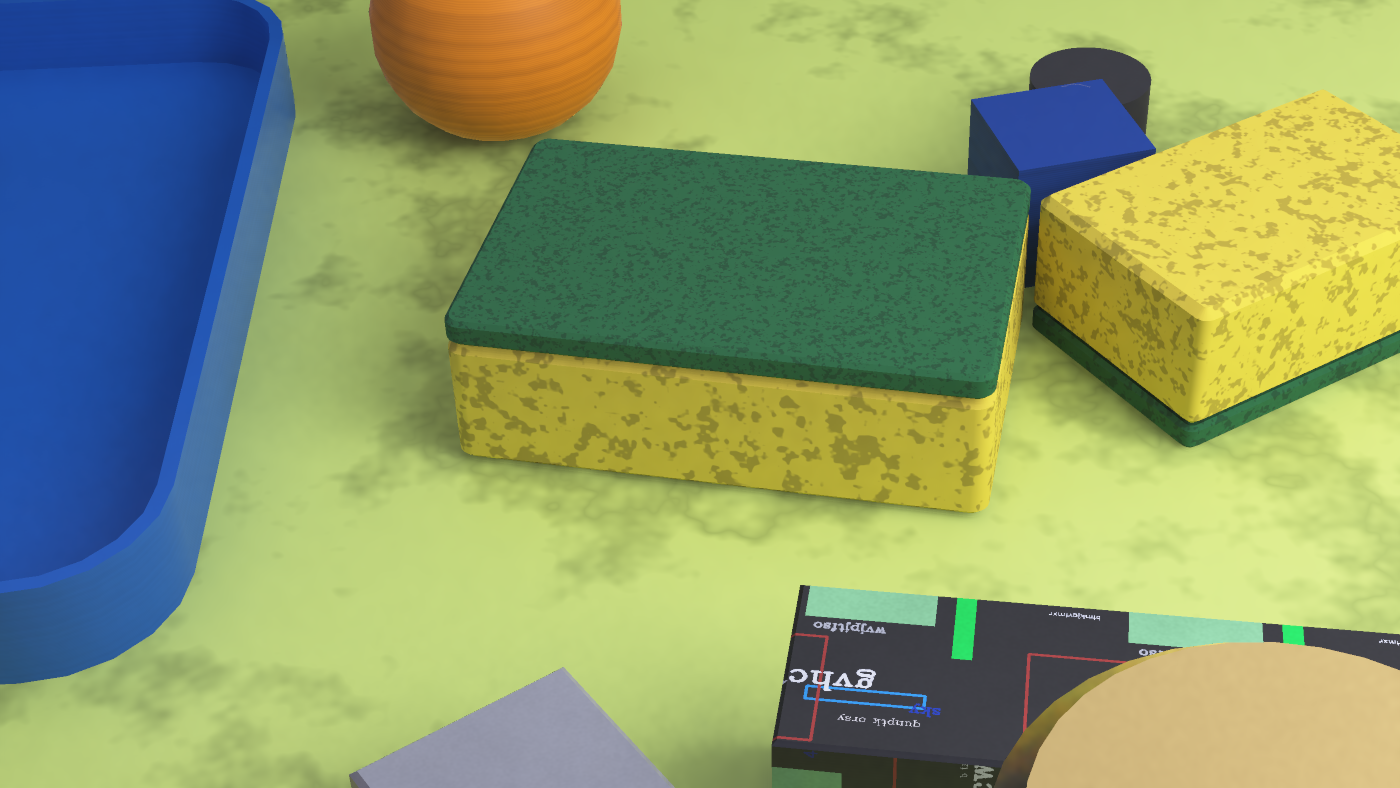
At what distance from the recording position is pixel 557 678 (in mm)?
390

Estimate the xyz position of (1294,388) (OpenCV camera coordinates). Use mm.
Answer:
(129, -1, 484)

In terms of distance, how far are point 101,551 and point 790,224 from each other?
16.1 centimetres

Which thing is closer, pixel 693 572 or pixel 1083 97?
pixel 693 572

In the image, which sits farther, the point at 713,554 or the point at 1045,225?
the point at 1045,225

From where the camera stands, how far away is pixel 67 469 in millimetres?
479

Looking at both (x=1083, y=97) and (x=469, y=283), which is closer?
(x=469, y=283)

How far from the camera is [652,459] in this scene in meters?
0.47

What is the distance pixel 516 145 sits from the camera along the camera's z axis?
0.58 m

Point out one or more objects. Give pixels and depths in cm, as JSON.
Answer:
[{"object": "sponge", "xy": [1230, 267], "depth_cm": 46.6}]

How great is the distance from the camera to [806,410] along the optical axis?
0.45m

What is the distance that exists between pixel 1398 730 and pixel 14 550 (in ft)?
1.00

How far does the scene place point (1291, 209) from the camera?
482 millimetres

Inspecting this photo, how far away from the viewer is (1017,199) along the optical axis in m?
0.49

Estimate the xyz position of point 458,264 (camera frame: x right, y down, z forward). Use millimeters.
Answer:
(-59, -32, 541)

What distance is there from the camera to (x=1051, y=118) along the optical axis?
521 mm

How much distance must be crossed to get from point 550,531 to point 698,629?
1.70 inches

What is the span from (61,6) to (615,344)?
0.24 m
